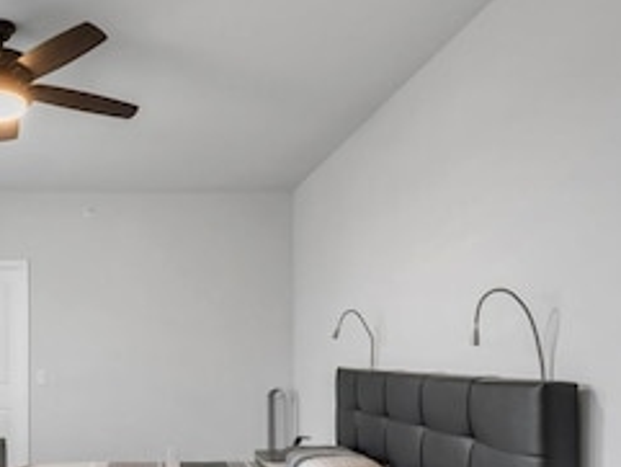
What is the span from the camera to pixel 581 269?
2.39 metres

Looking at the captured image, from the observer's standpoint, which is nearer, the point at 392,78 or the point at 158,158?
the point at 392,78

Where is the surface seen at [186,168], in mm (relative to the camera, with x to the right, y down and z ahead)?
(-906, -448, 4998)

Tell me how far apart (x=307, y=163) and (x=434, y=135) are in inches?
69.5

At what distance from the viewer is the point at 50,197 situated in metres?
5.32

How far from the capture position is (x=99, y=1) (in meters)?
2.63

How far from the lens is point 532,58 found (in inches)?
109

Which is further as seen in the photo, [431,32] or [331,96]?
[331,96]

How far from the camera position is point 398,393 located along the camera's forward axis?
127 inches

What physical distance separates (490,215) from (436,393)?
701 mm

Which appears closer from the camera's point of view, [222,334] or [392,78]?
[392,78]

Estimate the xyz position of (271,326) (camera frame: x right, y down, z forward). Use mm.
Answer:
(-336, 762, 5648)

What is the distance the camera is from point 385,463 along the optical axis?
3298 mm

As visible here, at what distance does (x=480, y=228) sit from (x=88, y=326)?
337 cm

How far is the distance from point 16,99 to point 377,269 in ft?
7.06

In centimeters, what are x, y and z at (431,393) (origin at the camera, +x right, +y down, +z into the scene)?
(46, 65, 291)

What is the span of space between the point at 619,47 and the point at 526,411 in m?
1.06

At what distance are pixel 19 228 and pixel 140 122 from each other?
1.90 metres

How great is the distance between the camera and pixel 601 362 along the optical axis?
7.36ft

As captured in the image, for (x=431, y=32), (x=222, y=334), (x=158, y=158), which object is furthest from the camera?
(x=222, y=334)

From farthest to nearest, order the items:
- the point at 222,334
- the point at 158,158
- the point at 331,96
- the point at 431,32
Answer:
the point at 222,334 → the point at 158,158 → the point at 331,96 → the point at 431,32

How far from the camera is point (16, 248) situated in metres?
5.19

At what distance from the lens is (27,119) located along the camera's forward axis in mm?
3794
